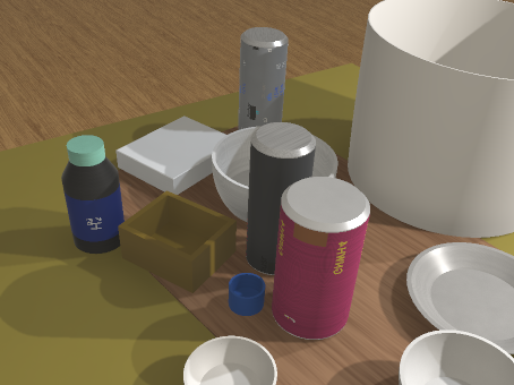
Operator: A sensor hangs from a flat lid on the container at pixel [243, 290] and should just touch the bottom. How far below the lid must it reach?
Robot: approx. 1.6 cm
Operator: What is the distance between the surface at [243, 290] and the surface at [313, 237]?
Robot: approx. 12.6 cm
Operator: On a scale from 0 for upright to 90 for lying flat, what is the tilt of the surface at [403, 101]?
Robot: approx. 0 deg
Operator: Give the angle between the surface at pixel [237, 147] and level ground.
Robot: approx. 83 deg
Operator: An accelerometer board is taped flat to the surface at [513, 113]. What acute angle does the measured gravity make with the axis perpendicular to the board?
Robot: approx. 90 deg
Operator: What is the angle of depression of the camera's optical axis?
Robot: approx. 36 deg
